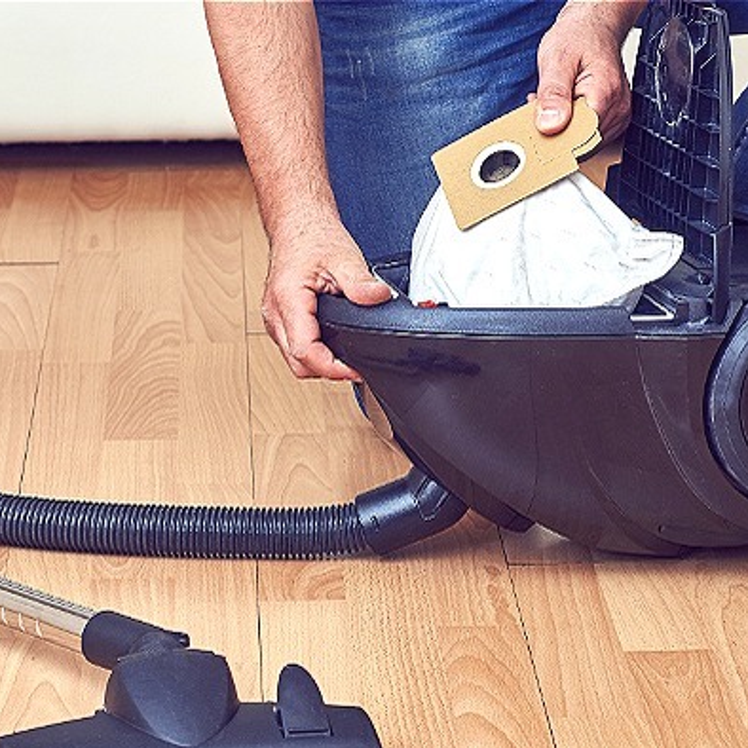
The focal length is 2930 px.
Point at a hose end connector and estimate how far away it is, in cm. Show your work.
Location: (407, 511)
Edges: (361, 524), (462, 500)
Size in the image = sqrt((462 - 361)**2 + (524 - 500)**2) = 104 px
Physical size ~ 8.0 cm
Depth = focal length * physical size / size in the image = 2930 * 8.0 / 104 = 225.4 cm
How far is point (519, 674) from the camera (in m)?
2.139
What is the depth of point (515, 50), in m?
2.587
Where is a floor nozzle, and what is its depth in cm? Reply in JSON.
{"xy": [185, 743], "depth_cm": 196.1}
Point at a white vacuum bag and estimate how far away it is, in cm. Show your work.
Location: (540, 253)
Edges: (412, 261), (682, 243)
Size in the image = sqrt((682 - 412)**2 + (261 - 243)**2) = 271 px
Physical size ~ 19.9 cm
Depth = focal length * physical size / size in the image = 2930 * 19.9 / 271 = 215.2 cm
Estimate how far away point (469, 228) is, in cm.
218.0
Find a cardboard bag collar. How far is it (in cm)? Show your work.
Location: (511, 162)
Edges: (443, 190), (597, 122)
Size in the image = sqrt((597 - 443)**2 + (190 - 122)**2) = 168 px
Physical size ~ 12.5 cm
Depth = focal length * physical size / size in the image = 2930 * 12.5 / 168 = 218.0 cm
